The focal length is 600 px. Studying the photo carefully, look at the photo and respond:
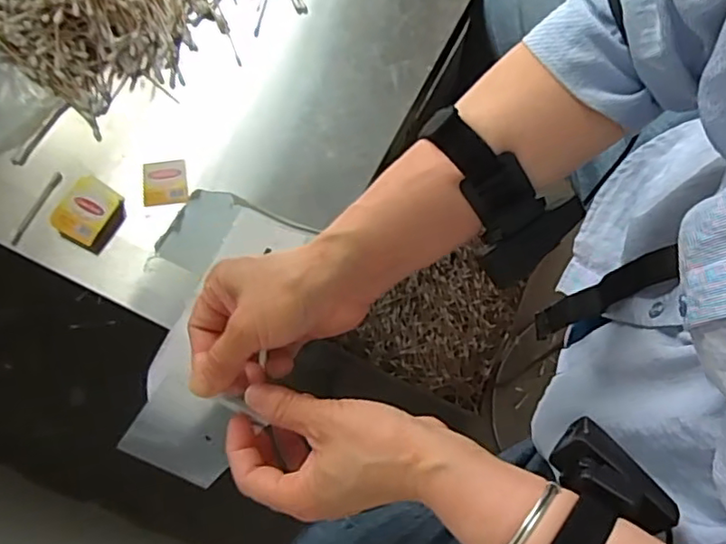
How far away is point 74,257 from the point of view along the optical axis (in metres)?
0.544

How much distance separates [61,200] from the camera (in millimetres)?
547

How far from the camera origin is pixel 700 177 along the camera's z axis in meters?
0.376

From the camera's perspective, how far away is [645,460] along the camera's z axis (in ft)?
1.183

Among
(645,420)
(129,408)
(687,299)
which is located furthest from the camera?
(129,408)

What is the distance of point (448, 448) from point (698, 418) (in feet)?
0.463

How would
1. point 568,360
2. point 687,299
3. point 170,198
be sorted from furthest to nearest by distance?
point 170,198 → point 568,360 → point 687,299

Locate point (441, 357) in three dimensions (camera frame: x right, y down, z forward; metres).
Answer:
(0.124, 0.134, 0.928)

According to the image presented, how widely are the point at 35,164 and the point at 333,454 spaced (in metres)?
0.410

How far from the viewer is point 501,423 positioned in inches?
39.39

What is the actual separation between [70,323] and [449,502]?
2.804ft

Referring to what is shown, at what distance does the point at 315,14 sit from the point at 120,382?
0.650m

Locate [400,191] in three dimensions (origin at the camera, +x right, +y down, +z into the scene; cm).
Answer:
(2.2, -4.5, 34.2)

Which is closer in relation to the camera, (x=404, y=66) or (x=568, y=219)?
(x=568, y=219)

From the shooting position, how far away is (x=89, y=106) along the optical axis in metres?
0.579

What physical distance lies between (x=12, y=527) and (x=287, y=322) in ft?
2.559

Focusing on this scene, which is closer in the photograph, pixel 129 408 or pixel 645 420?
pixel 645 420

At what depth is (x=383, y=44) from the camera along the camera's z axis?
588 millimetres

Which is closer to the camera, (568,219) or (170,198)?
(568,219)

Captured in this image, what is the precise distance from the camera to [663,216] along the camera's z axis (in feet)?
1.291

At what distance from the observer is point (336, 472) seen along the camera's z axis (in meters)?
0.325

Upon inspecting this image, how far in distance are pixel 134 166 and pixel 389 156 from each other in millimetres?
228

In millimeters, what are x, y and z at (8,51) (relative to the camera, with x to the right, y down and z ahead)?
(-318, -198, 590)
